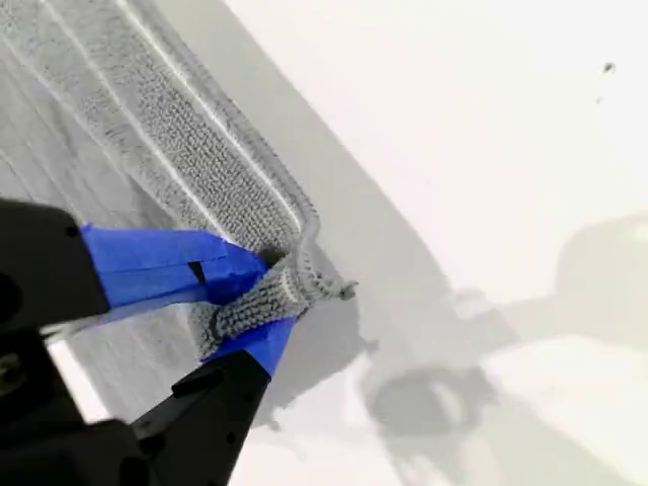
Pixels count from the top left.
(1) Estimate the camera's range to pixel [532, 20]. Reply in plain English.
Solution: In this image, the depth of pixel [532, 20] is roughly 155 millimetres.
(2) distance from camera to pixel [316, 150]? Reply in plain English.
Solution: The distance from the camera to pixel [316, 150] is 190 millimetres.
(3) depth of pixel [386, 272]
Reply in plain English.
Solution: Seen from the camera, pixel [386, 272] lies at a depth of 188 millimetres.
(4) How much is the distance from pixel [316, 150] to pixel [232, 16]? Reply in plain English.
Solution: A string stretched from pixel [316, 150] to pixel [232, 16] would measure 67 millimetres.
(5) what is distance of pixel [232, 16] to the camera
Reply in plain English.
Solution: As far as I can tell, pixel [232, 16] is 193 millimetres from the camera.
